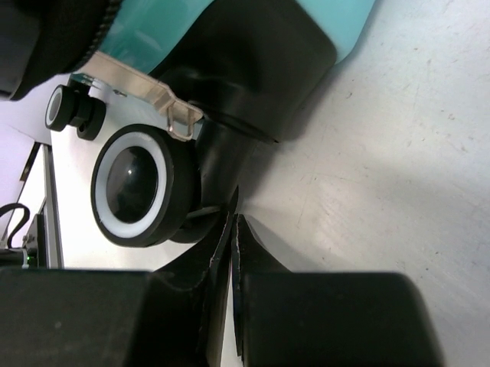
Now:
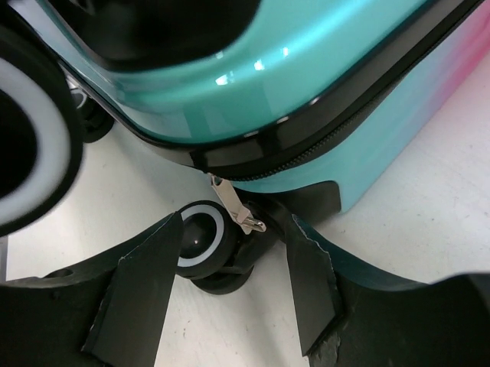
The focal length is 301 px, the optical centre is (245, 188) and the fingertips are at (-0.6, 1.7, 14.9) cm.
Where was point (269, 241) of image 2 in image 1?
[237, 148]
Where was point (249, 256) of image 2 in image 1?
[221, 183]
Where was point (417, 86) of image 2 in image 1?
out of view
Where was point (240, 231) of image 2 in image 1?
[190, 147]
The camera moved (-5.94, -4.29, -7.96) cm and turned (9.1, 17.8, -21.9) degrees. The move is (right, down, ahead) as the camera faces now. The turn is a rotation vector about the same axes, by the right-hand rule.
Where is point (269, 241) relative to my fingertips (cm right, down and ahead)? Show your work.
Match in image 1: (237, 148)
Lens distortion: small
Corrected for the turn = (237, 148) rotated by (-9.1, -17.8, 21.9) degrees = (150, 176)
Disparity in x = 150 - 269 = -119 px
Pixels from centre = 150 - 245 = -95 px
Depth = (focal length × move right - pixels from centre × move ahead) / disparity = (301 × (-5.94) - (-95) × (-7.96)) / (-119) = (-1787.94 - 756.2) / (-119) = -2544.14 / (-119) = 21.4 cm
Right of the camera = (x - centre x) × depth / focal length = (269 - 245) × 21.4 / 301 = 1.7 cm
Down from the camera = (y - centre y) × depth / focal length = (241 - 188) × 21.4 / 301 = 3.8 cm
From the fingertips = (right, down, depth) - fingertips = (1.7, 3.8, 21.4) - (-0.6, 1.7, 14.9) = (2.3, 2.1, 6.5) cm
Between the fingers? no
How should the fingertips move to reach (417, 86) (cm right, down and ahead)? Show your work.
Match in image 1: out of view, so can't triangulate
Depth by eye ≈ 18.1 cm
Right of the camera ≈ 10.5 cm
Down from the camera ≈ -6.2 cm
From the fingertips = (right, down, depth) - fingertips = (10.5, -6.2, 18.1) - (-0.6, 1.7, 14.9) = (11.1, -7.9, 3.2) cm
Between the fingers? no
